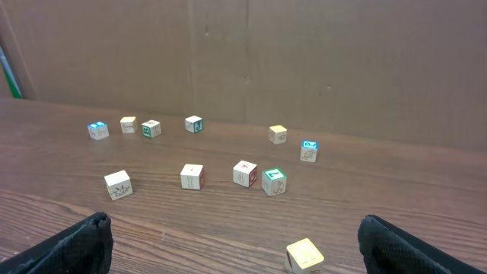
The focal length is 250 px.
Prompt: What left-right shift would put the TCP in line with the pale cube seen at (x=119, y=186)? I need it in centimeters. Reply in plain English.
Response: Seen from the wrist camera, the pale cube seen at (x=119, y=186) is offset from the fingertips by 18.7 centimeters to the left.

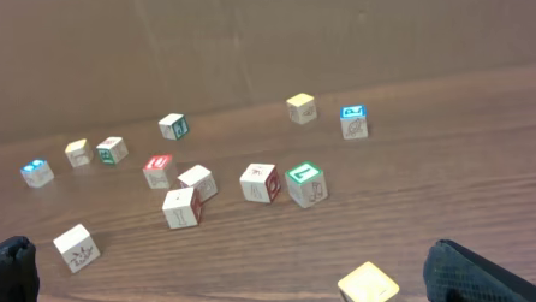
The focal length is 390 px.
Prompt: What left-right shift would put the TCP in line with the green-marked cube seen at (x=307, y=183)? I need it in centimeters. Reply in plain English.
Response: Seen from the wrist camera, the green-marked cube seen at (x=307, y=183) is offset from the fingertips by 6.3 centimeters to the right.

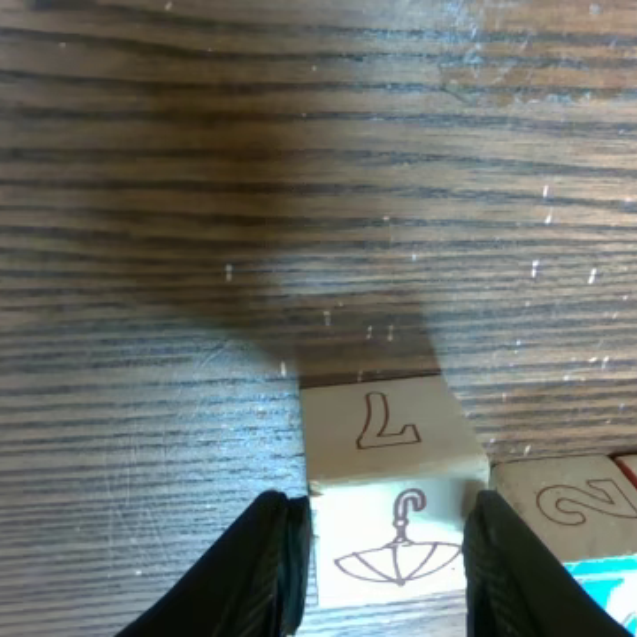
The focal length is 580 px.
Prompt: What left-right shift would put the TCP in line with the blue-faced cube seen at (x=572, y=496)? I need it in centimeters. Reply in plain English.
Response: Seen from the wrist camera, the blue-faced cube seen at (x=572, y=496) is offset from the fingertips by 4.6 centimeters to the right.

